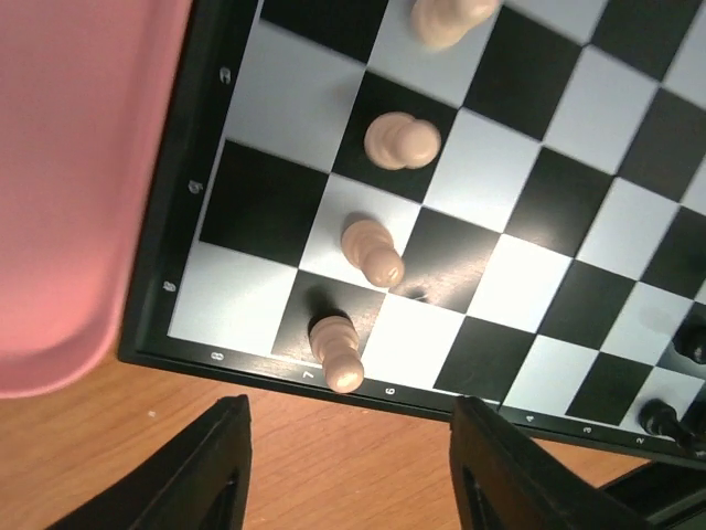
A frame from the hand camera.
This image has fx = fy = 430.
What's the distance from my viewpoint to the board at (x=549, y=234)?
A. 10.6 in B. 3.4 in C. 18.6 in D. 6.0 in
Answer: D
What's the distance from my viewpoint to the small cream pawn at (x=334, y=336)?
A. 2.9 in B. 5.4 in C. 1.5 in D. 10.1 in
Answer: B
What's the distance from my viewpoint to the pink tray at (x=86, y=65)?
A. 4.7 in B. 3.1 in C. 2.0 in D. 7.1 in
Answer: A
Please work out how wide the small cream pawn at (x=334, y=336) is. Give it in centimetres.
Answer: 1.3 cm.
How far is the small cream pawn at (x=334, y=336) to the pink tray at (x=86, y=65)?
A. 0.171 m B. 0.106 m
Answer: B
